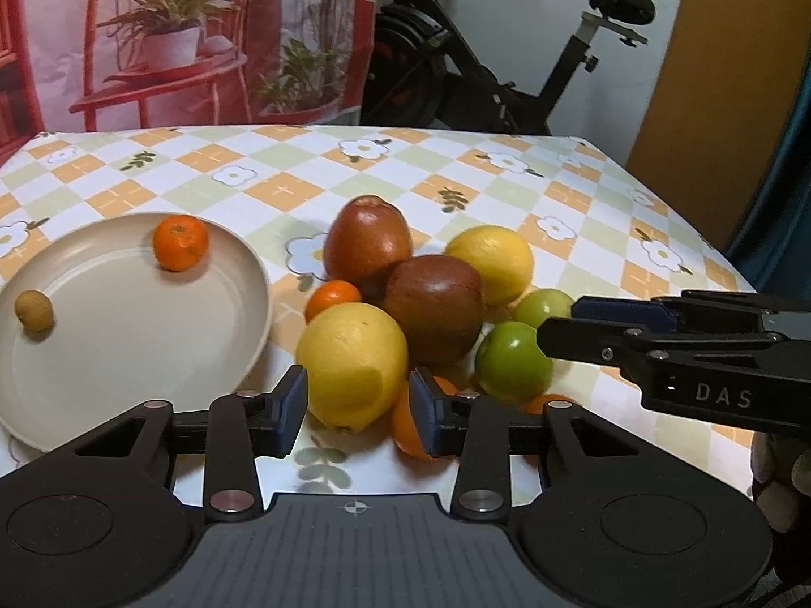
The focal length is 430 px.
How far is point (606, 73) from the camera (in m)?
1.137
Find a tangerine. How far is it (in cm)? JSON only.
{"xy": [181, 243], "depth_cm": 26.4}
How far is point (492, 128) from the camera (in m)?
1.230
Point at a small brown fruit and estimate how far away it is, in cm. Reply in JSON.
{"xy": [33, 310], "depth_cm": 20.9}
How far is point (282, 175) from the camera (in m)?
0.404
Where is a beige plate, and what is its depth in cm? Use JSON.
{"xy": [128, 347], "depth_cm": 22.7}
